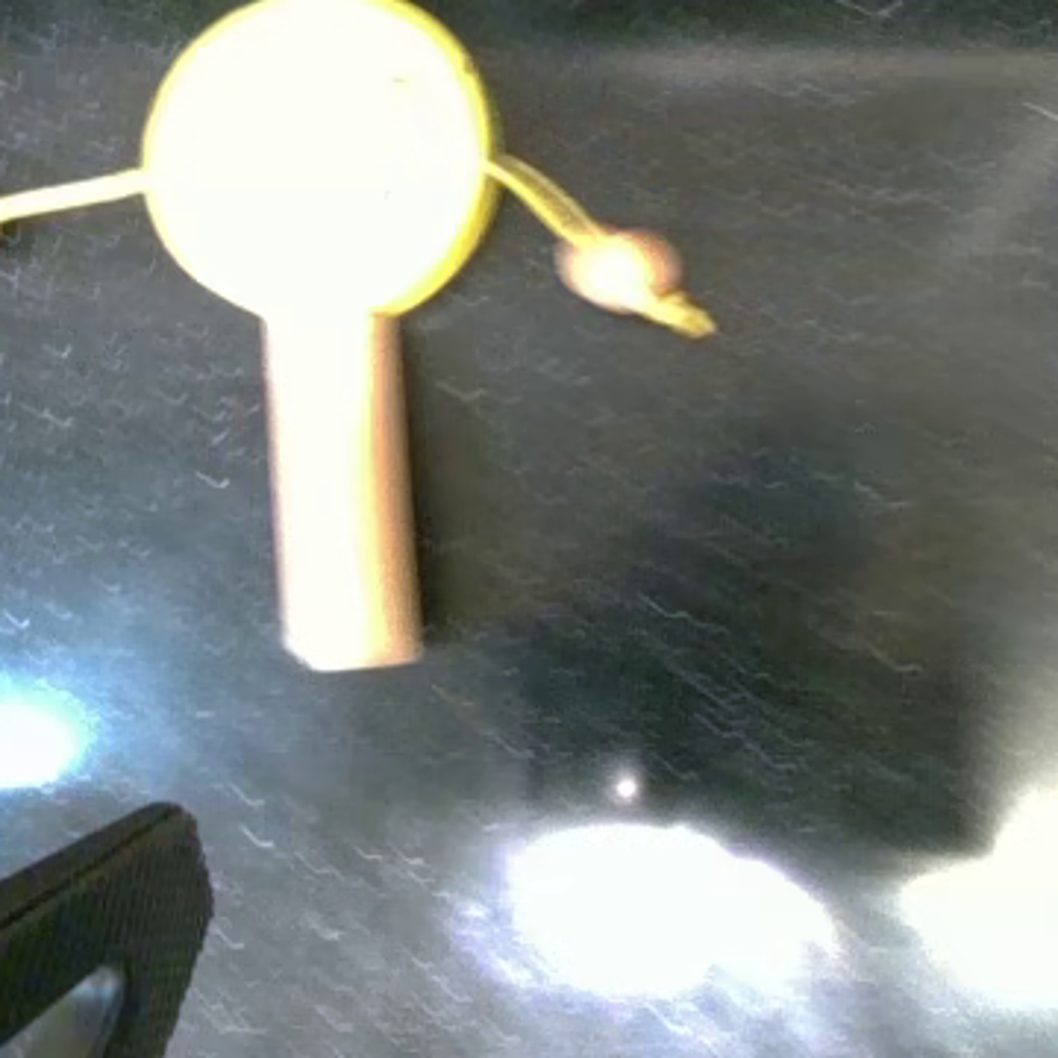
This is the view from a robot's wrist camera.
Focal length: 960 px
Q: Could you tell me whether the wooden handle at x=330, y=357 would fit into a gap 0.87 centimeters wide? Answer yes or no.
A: No
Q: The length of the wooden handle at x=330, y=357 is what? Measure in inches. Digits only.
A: 2.2
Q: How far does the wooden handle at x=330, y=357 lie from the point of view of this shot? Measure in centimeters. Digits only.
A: 15.4
